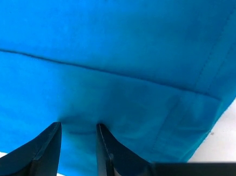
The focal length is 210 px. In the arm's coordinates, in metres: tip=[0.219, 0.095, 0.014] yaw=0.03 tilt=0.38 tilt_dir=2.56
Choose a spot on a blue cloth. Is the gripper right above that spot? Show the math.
Blue cloth: at (76, 37)
Going straight down, the gripper lands at: (79, 125)
Gap right in the picture: about -0.002 m
Gap up in the picture: about 0.063 m
Picture right, in the arm's axes = (cos(yaw), sin(yaw)) = (cos(0.03), sin(0.03)) = (1.000, 0.030)
Picture up, in the arm's axes = (-sin(yaw), cos(yaw)) = (-0.030, 1.000)
Move = gap right * picture right + gap up * picture up = -0.002 * (1.000, 0.030) + 0.063 * (-0.030, 1.000) = (-0.004, 0.063) m
Target = tip + move = (0.219, 0.095) + (-0.004, 0.063) = (0.215, 0.158) m
Distance to move = sqrt((-0.004)^2 + 0.063^2) = 0.063 m
Lined up (within 0.02 m)? 0.063 >= 0.02, so no
